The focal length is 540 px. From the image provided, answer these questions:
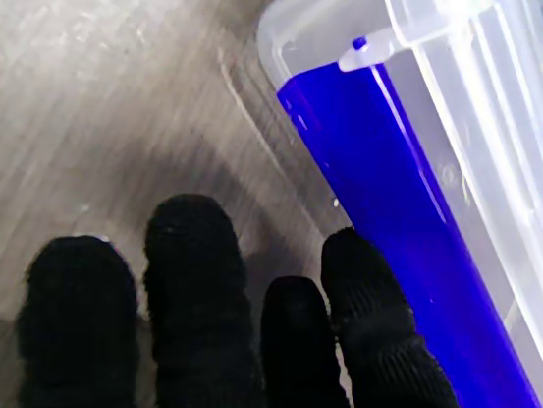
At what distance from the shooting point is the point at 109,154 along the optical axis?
12.8 cm

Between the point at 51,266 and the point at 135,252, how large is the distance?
39 millimetres

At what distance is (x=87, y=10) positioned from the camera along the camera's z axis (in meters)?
0.126

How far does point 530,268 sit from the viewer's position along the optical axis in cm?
13.6

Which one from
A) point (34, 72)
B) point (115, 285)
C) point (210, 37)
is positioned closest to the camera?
point (115, 285)

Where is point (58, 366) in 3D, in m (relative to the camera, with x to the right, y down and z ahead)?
(-0.033, 0.026, 0.086)

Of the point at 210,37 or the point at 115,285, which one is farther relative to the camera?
the point at 210,37

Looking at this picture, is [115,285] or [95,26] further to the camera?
[95,26]

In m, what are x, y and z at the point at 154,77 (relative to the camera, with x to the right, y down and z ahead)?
(-0.028, -0.031, 0.137)

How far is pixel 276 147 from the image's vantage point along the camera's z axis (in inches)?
6.36

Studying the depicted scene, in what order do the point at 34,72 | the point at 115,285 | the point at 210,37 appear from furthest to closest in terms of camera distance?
the point at 210,37 > the point at 34,72 > the point at 115,285

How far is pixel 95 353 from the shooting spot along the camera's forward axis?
8.8cm

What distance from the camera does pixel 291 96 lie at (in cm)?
14.9

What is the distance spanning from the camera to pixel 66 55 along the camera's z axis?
0.122 m

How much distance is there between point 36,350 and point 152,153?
2.37 inches

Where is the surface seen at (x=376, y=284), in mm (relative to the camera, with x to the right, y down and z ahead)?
(25, 19, 124)

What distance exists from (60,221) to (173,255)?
3.4 cm

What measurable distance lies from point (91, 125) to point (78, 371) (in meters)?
0.060

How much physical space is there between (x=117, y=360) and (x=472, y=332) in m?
0.108

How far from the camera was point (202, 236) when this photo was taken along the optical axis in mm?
102

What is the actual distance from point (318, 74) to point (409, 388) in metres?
0.079

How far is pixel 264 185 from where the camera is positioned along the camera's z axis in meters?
0.159

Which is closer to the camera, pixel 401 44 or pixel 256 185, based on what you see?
pixel 401 44
